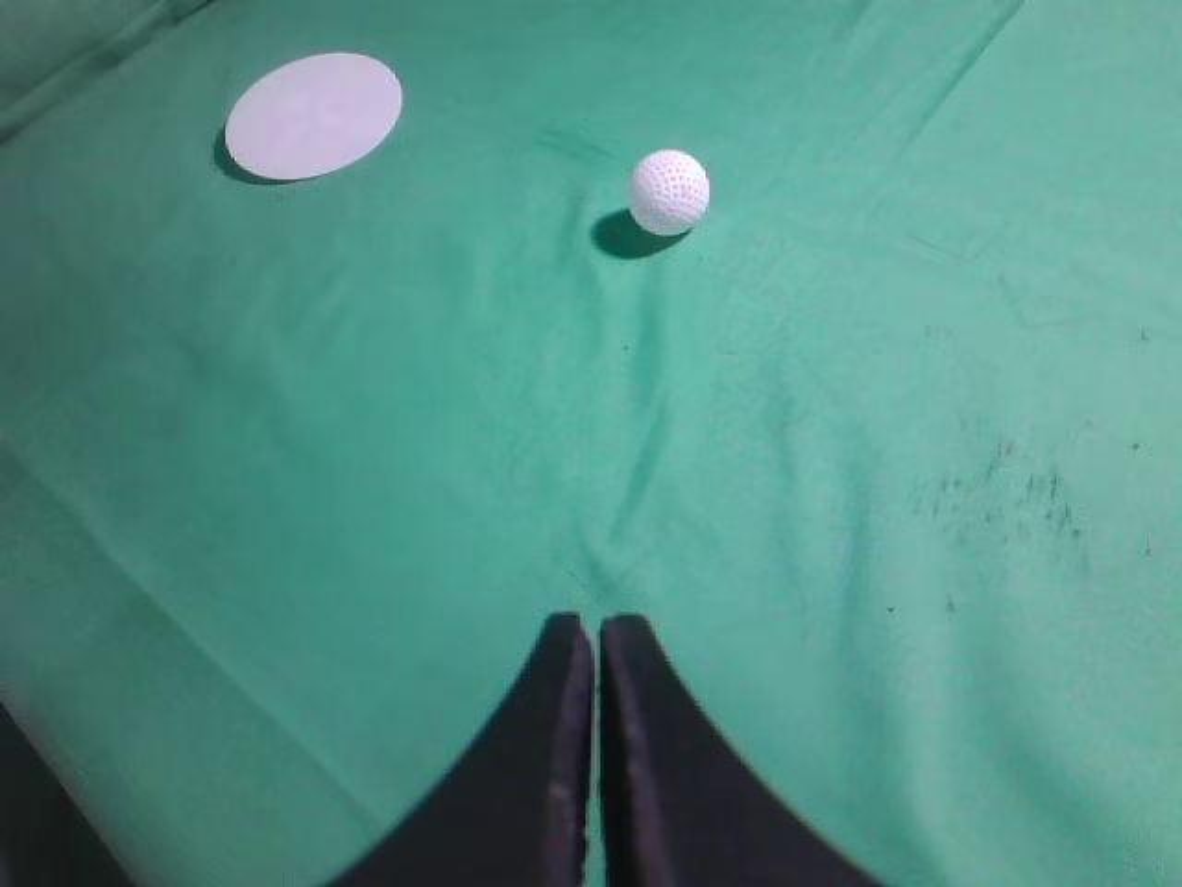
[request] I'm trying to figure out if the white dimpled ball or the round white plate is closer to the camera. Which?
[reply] The white dimpled ball.
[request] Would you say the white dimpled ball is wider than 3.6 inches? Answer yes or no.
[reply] No.
